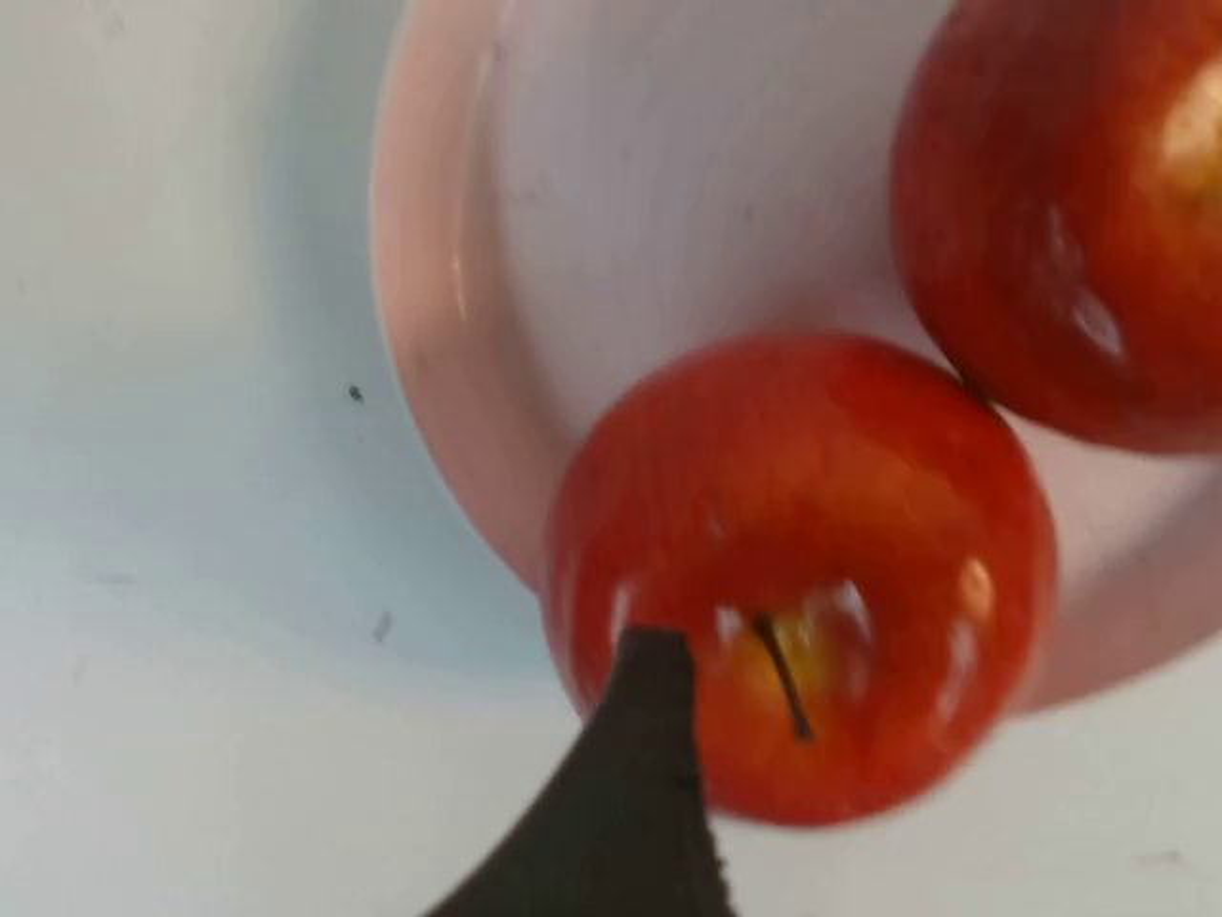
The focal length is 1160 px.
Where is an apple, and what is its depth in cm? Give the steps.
Location: (808, 505)
Endpoints: (596, 424), (1004, 711)
Size in pixels = √((1004 - 596)² + (711 - 424)²) = 499 px
Actual size ≈ 7.3 cm
Depth = focal length × actual size / size in pixels = 1160 × 7.3 / 499 = 17.0 cm
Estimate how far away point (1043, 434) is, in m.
0.223
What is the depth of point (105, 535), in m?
0.248
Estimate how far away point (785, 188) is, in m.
0.214
